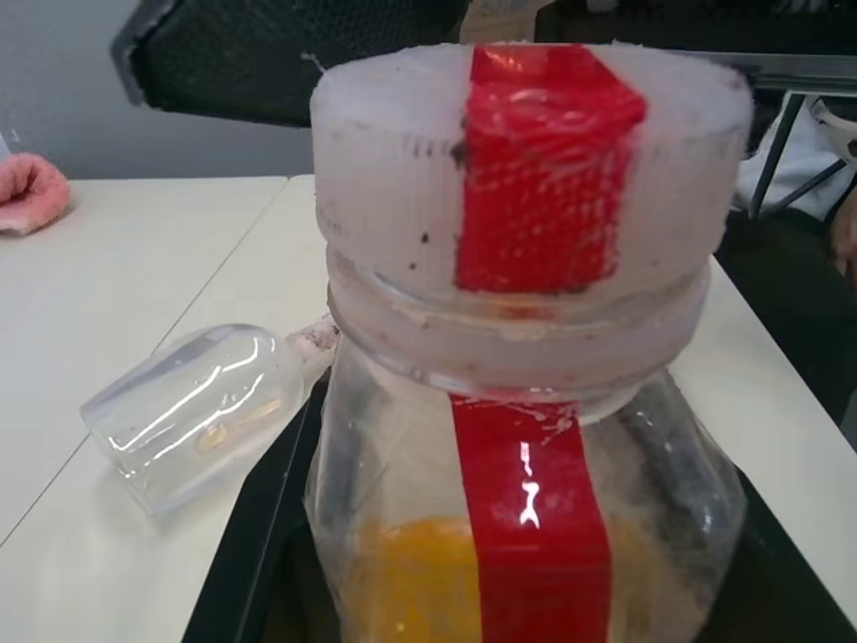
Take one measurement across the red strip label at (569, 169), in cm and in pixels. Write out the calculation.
True span ≈ 1.8 cm
Opposite edges: (466, 164), (625, 173)
Span in the image = sqrt((625 - 466)^2 + (173 - 164)^2) = 159 px
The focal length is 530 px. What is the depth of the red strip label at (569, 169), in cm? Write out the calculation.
Distance = focal length * true span / span in the image = 530 * 1.8 / 159 = 6.0 cm
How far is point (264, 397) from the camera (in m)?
0.235
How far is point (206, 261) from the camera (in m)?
0.421
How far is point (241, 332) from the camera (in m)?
0.235
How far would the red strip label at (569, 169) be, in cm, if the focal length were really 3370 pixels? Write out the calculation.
Distance = focal length * true span / span in the image = 3370 * 1.8 / 159 = 38.2 cm
